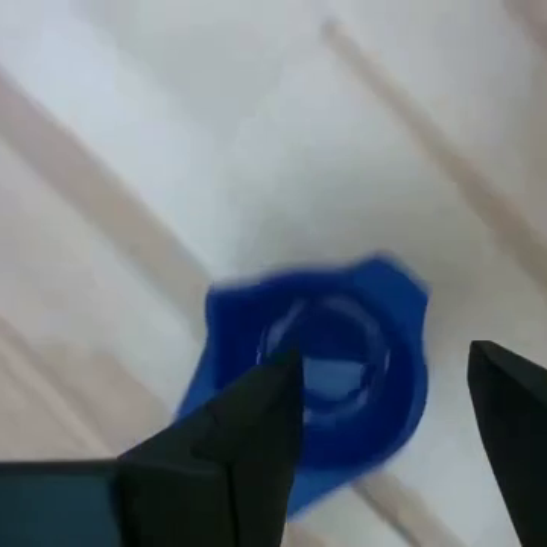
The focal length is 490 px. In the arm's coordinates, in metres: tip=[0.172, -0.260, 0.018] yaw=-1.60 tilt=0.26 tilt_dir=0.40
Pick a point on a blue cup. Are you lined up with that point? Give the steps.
Blue cup: pixel (341, 313)
Going straight down, the gripper lands at: (387, 345)
Offset right in the picture ≈ -0.012 m
Offset up in the picture ≈ 0.009 m
Picture right, in the arm's axes = (cos(yaw), sin(yaw)) = (cos(-1.60), sin(-1.60)) = (-0.029, -1.000)
Picture up, in the arm's axes = (-sin(yaw), cos(yaw)) = (1.000, -0.029)
Move = offset right · picture right + offset up · picture up = -0.012 · (-0.029, -1.000) + 0.009 · (1.000, -0.029) = (0.009, 0.012) m
Goal = tip + move = (0.172, -0.260) + (0.009, 0.012) = (0.181, -0.248) m
Length of the move = √(0.009² + 0.012²) = 0.015 m
Lined up (within 0.02 m)? 0.015 < 0.02, so yes
